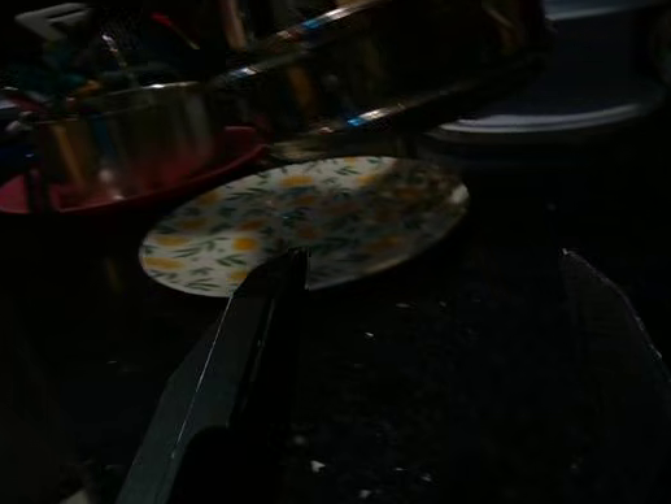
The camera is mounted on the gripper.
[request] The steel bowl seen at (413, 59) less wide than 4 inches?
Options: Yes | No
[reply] Yes
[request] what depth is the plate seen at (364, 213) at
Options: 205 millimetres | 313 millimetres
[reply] 313 millimetres
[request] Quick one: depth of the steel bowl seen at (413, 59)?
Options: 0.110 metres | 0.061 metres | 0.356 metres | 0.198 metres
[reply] 0.198 metres
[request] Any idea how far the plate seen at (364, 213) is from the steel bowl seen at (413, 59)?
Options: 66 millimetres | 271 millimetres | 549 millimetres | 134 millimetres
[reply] 134 millimetres
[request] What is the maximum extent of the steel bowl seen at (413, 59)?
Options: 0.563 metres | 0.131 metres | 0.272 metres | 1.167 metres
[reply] 0.131 metres
